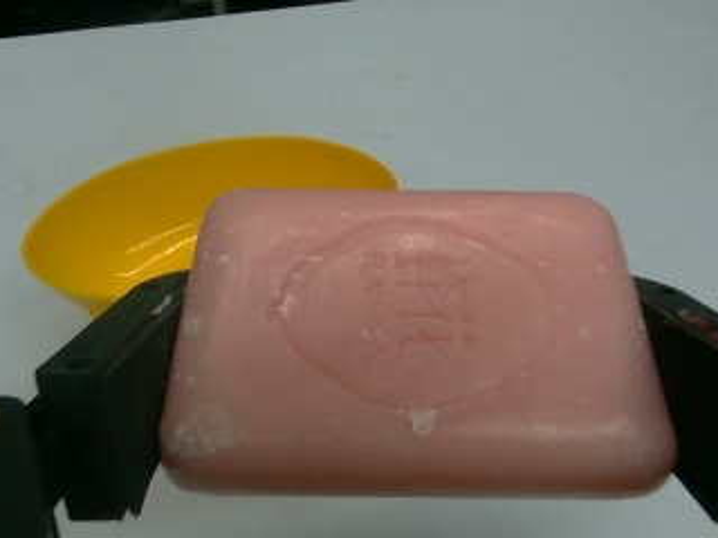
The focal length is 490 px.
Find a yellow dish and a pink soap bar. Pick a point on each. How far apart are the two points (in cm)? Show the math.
Yellow dish: at (113, 236), depth ≈ 18.2 cm
Pink soap bar: at (413, 359), depth ≈ 6.6 cm
Gap in the image plane ≈ 10.0 cm
Depth gap = 18.2 - 6.6 = 11.6 cm
Straight-line distance = √(gap in the image plane² + depth gap²) = √(10.0² + 11.6²) = 15.3 cm
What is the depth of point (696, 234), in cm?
25.7
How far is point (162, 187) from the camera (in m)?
0.190
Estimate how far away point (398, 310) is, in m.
0.069
